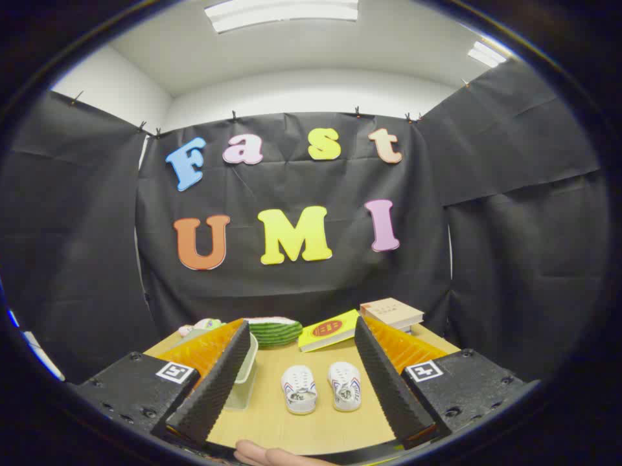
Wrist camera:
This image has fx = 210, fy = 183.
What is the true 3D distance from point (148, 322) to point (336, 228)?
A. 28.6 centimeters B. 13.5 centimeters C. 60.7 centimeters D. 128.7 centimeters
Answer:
D
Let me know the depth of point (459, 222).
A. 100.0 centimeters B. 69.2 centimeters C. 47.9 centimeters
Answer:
A
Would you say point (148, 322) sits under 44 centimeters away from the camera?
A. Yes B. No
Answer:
B
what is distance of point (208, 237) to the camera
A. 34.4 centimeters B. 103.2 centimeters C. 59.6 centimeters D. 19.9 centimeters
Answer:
B
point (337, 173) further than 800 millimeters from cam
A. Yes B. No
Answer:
A
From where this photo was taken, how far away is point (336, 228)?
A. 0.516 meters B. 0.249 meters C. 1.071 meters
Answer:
C
